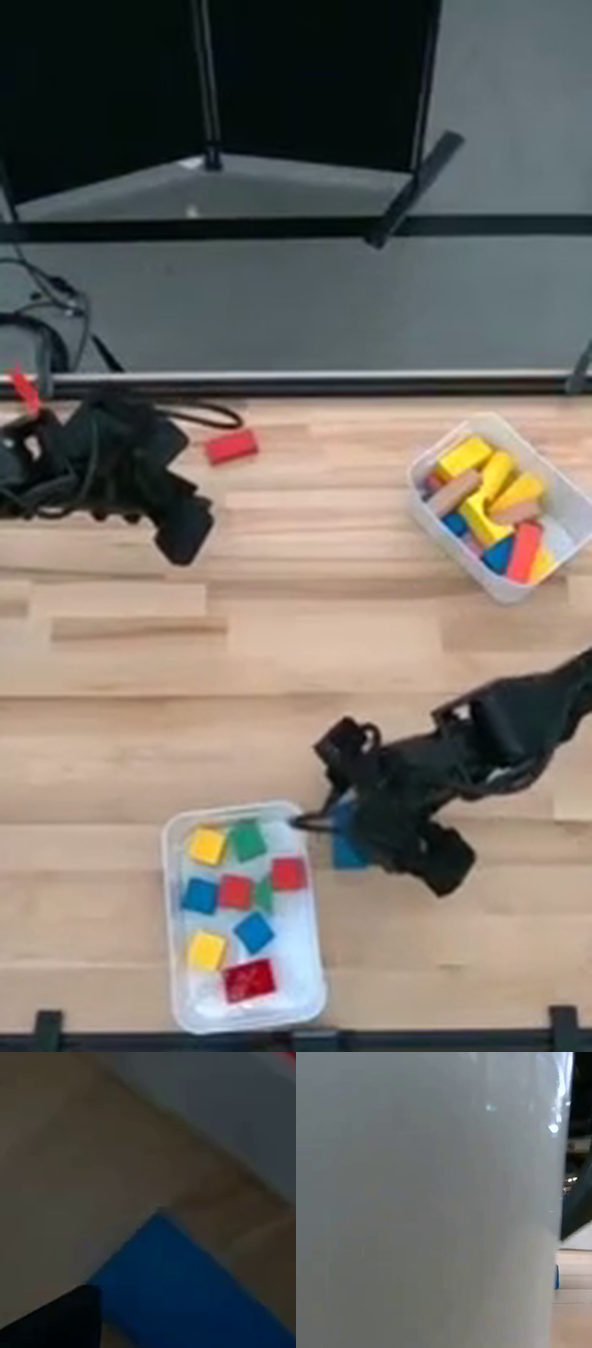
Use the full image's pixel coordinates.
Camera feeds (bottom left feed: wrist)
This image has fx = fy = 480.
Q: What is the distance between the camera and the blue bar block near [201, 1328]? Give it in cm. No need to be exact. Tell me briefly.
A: About 13 cm from the camera.
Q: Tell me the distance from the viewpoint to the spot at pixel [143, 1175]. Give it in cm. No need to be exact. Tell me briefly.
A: 15 cm, roughly.
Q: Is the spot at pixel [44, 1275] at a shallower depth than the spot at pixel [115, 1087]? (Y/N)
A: Y
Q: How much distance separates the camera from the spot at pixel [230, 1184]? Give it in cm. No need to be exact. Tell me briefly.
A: 16 cm from the camera.
